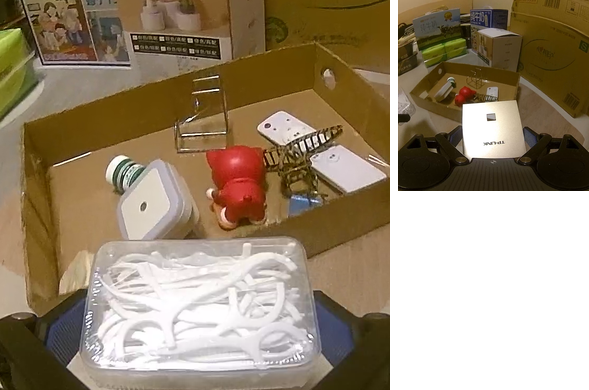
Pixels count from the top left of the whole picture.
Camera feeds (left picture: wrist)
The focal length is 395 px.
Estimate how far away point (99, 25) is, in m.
0.497
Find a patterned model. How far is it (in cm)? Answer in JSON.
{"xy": [296, 153], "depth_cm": 35.6}
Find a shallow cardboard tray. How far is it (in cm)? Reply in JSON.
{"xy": [381, 209], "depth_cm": 28.5}
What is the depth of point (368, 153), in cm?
36.7
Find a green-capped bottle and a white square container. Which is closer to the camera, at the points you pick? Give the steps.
Green-capped bottle: at (124, 172), depth ≈ 33.9 cm
White square container: at (153, 206), depth ≈ 28.8 cm
Compare the depths: 28.8 < 33.9
Closer: white square container
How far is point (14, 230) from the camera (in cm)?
34.5
